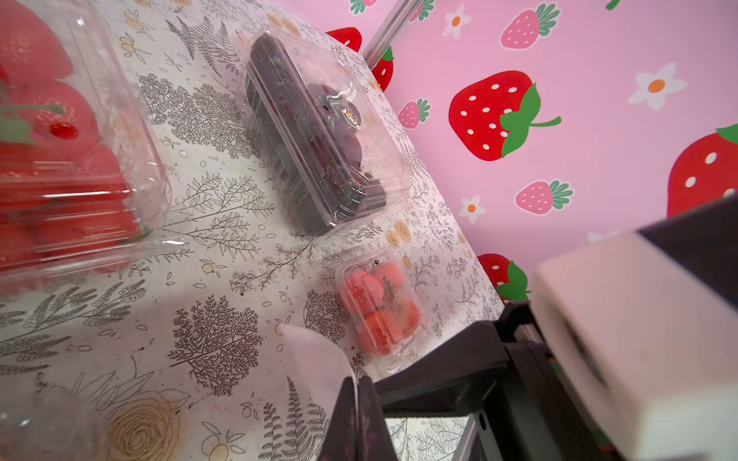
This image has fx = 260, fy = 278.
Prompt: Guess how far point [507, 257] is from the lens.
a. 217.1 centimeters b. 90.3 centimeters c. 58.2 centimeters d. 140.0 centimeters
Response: c

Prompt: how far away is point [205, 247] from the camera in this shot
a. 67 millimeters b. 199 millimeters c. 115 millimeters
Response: b

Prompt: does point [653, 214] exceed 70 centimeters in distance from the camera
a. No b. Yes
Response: a

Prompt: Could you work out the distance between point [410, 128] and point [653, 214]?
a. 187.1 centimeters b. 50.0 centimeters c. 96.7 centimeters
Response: b

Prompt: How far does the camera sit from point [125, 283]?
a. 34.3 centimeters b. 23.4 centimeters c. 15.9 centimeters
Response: c

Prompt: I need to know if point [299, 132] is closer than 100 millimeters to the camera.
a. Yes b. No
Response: b

